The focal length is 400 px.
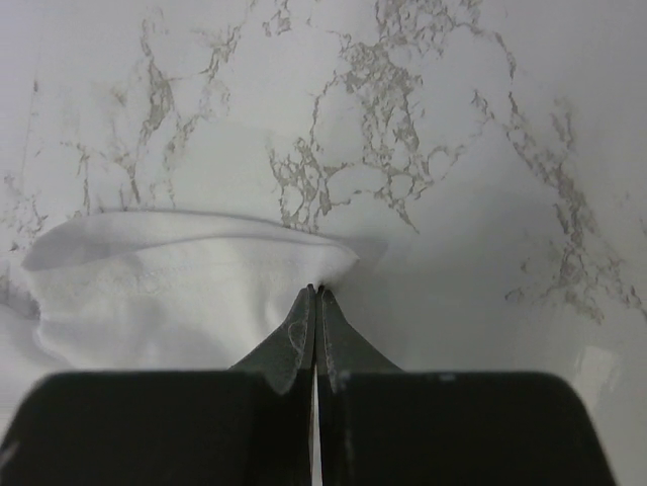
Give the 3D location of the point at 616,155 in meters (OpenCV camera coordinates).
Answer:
(0.102, -0.031, 0.136)

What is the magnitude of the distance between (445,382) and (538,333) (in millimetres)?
134

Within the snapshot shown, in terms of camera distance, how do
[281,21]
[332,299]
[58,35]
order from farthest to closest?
1. [58,35]
2. [281,21]
3. [332,299]

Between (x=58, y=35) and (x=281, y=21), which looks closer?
(x=281, y=21)

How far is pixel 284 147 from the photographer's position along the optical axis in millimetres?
165

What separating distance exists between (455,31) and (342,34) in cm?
4.3

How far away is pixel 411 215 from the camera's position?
154 mm

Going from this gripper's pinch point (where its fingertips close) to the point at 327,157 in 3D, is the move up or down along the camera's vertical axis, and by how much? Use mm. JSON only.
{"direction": "up", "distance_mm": 56}

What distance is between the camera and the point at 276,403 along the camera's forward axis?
43 millimetres

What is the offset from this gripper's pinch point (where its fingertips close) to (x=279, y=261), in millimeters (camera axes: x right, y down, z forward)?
(-16, -13, 16)

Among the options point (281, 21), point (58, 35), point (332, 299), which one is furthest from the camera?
point (58, 35)

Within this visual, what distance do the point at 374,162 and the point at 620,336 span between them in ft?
0.36

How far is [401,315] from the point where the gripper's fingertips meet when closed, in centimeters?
3.6

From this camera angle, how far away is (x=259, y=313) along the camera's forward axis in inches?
6.60

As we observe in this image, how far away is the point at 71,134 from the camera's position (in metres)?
0.19

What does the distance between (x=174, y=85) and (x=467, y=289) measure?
0.498ft

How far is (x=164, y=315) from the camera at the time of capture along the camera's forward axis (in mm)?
179

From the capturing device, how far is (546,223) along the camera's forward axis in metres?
0.14

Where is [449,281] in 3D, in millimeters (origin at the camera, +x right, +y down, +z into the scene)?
(49, 15, 152)

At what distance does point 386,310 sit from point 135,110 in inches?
5.66

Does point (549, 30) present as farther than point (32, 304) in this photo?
No

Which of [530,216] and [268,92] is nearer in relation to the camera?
[530,216]

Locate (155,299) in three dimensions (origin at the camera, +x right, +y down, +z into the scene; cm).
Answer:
(-7.6, 2.5, 17.9)

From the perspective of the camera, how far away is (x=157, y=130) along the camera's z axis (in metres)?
0.18

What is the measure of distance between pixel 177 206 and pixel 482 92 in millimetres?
135

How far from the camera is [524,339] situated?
0.483ft

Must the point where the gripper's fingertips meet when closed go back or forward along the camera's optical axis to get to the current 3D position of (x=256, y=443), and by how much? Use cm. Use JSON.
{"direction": "back", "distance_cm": 11.2}
